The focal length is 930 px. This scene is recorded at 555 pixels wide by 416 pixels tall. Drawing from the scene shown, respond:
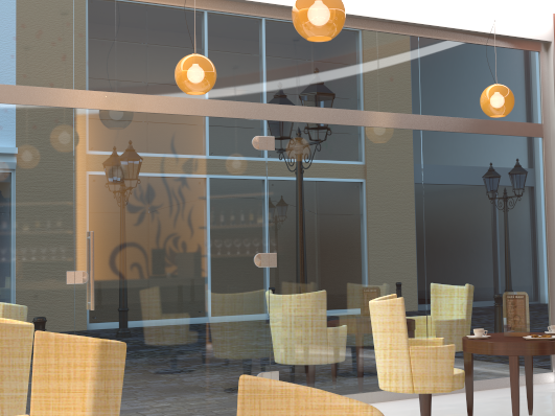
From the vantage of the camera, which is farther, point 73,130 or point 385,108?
point 385,108

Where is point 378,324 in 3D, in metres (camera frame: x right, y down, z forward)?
(0.72, 0.83, 6.58)

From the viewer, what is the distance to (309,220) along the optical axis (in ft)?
26.6

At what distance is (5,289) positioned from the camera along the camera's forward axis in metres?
6.93

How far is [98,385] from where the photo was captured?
3.41 meters

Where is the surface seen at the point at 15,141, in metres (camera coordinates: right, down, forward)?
(-1.94, -0.49, 7.02)

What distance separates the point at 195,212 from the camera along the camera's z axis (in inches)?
301

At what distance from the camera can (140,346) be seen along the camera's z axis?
24.1ft

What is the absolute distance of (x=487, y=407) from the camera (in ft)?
25.8

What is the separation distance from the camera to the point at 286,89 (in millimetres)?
8089

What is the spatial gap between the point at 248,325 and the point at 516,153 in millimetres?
3401

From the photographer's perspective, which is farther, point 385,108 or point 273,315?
point 385,108

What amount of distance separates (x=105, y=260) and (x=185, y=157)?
1.06 m

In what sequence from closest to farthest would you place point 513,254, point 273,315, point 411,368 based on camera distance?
1. point 411,368
2. point 273,315
3. point 513,254

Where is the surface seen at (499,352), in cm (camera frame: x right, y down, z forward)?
(157, 103, 650)

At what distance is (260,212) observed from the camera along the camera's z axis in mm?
7901

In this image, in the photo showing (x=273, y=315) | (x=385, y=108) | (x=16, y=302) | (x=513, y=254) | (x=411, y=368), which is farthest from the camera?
(x=513, y=254)

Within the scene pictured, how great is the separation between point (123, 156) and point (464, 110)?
347 centimetres

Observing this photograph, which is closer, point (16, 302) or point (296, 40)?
point (16, 302)

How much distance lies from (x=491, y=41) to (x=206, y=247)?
370 cm

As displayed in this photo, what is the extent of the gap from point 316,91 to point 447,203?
1.73 meters

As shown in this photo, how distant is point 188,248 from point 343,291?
4.93 feet

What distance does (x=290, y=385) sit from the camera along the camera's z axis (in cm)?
216
